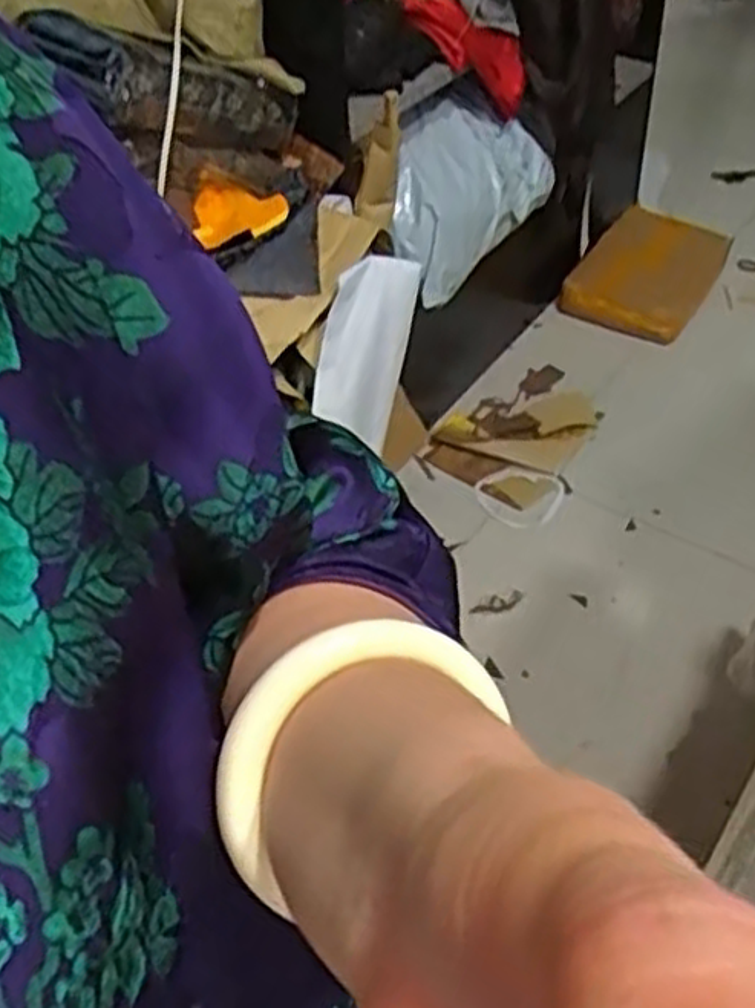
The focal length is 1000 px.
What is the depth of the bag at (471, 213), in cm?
132.2
